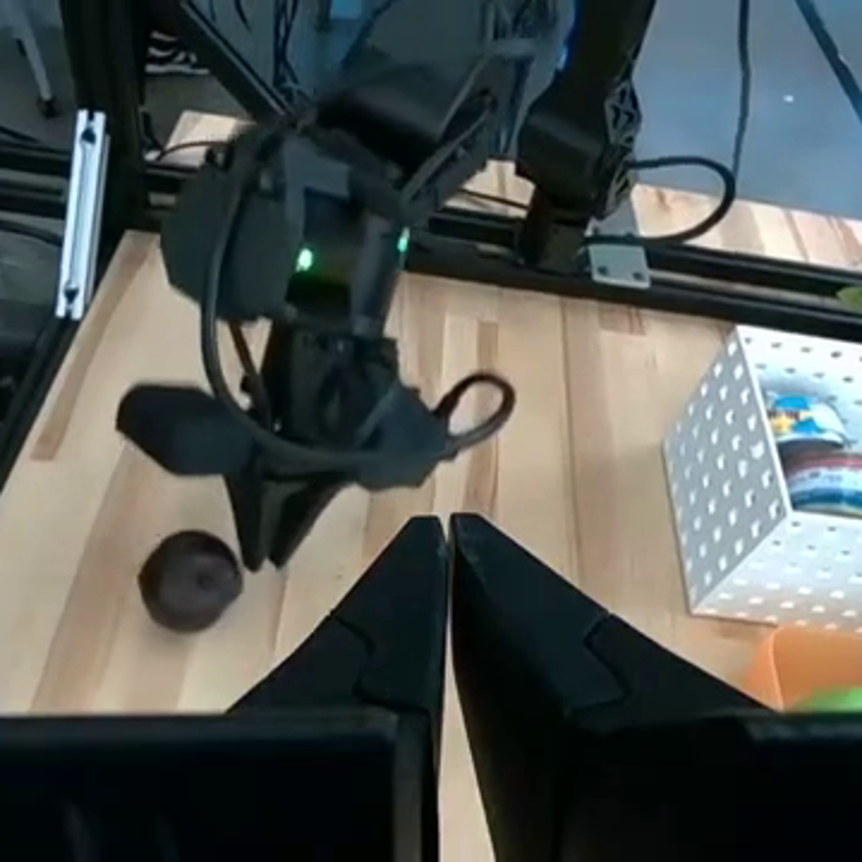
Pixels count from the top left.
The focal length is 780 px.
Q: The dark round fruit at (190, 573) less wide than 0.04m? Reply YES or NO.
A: NO.
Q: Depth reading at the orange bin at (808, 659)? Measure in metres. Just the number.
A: 0.436
